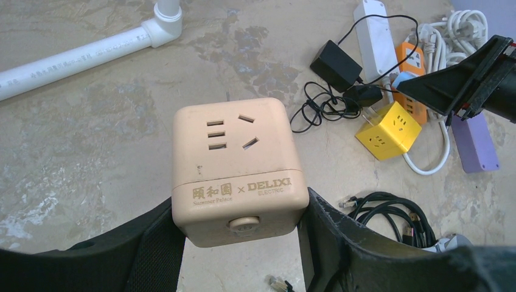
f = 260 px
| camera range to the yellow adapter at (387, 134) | 37 centimetres |
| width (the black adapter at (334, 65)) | 7 centimetres |
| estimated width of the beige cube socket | 5 centimetres |
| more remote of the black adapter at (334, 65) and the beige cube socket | the black adapter |
